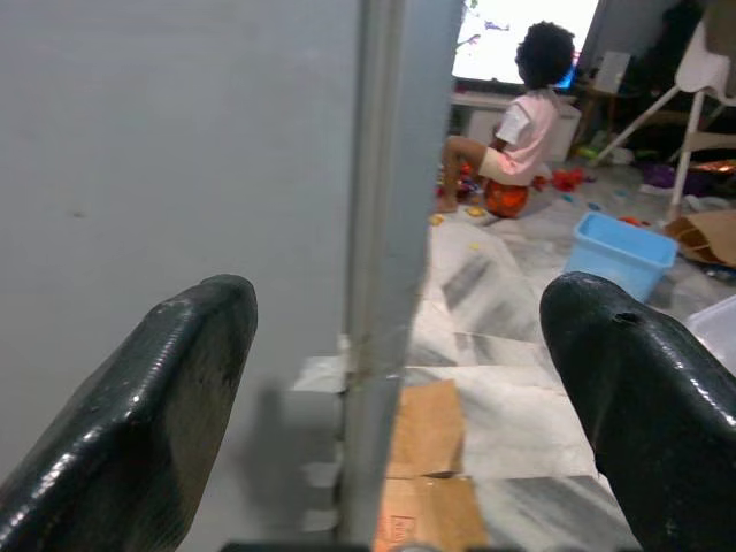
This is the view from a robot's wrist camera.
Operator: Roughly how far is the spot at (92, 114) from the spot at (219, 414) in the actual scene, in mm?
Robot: About 158mm, straight-line.
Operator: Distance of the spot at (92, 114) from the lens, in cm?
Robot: 18.3cm from the camera.
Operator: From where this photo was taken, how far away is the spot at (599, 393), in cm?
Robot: About 7.9cm.
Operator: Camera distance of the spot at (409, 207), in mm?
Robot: The spot at (409, 207) sits about 223mm away.
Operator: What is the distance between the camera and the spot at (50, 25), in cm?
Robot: Depth: 16.5cm.
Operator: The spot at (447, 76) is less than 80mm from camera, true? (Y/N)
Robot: N
